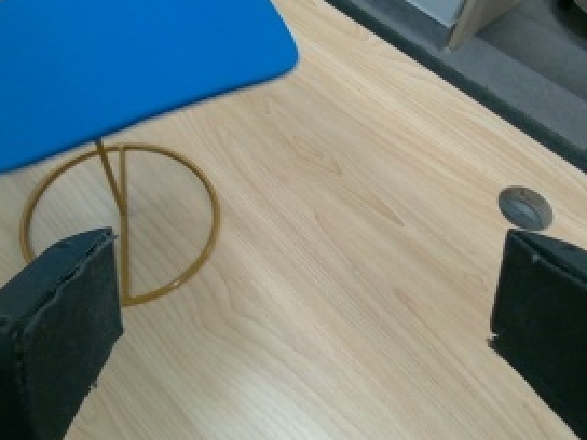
distance the grey disc at x=525, y=208 and pixel x=365, y=100
A) 7 in
B) 3 in
C) 16 in
A) 7 in
distance pixel x=406, y=76 and pixel x=506, y=309
A) 18 in
B) 40 in
A) 18 in
distance pixel x=290, y=423 and pixel x=98, y=89
A) 5 in
B) 10 in
C) 3 in
D) 1 in
B) 10 in
distance pixel x=339, y=421 and pixel x=400, y=177
A) 6 in
B) 9 in
B) 9 in
Tell me the distance between the camera and pixel x=98, y=89.
A) 1 in
B) 5 in
C) 3 in
D) 2 in
B) 5 in
depth from camera for the grey disc at x=525, y=208
A) 12 in
B) 35 in
C) 24 in
D) 17 in
D) 17 in
